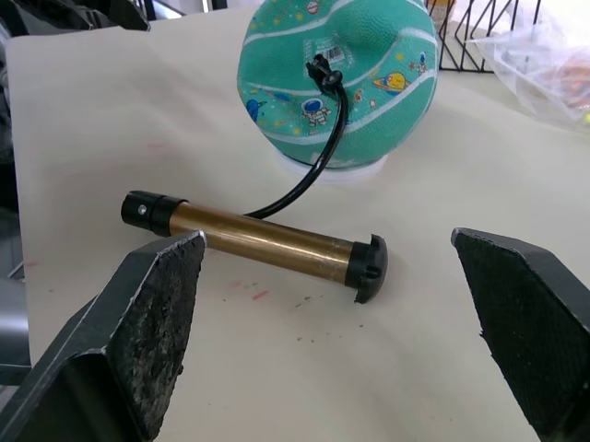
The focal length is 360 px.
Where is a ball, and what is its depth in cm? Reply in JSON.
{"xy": [382, 43], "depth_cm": 25.6}
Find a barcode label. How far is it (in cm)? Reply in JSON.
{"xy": [335, 54], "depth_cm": 29.1}
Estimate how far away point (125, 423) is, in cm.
6.1
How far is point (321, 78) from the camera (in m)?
0.284
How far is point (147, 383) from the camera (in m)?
0.065
